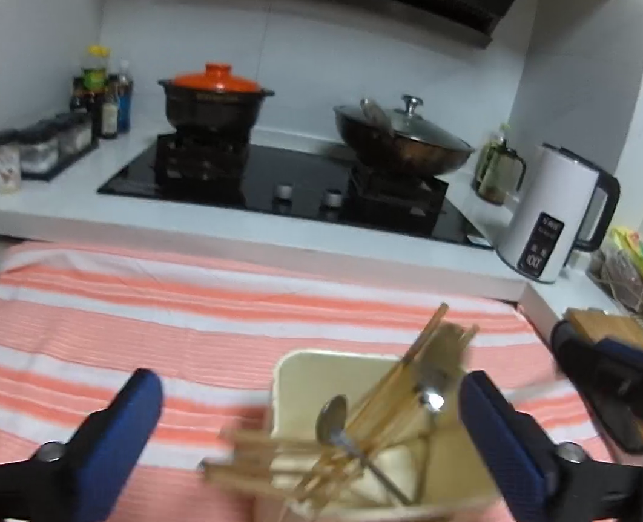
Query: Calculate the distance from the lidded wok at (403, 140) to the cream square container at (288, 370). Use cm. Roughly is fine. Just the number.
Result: 52
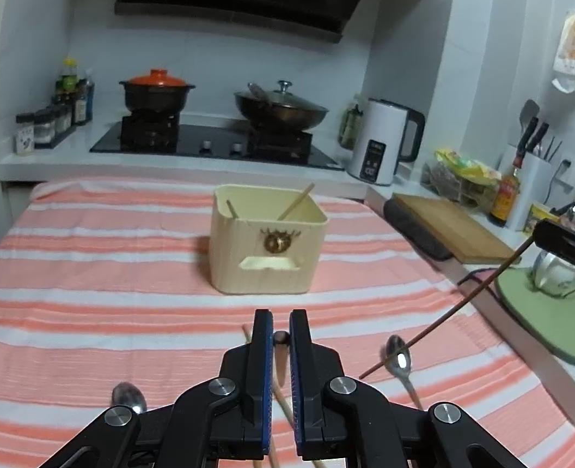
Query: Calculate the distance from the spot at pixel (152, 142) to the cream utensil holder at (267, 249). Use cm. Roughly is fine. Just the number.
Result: 65
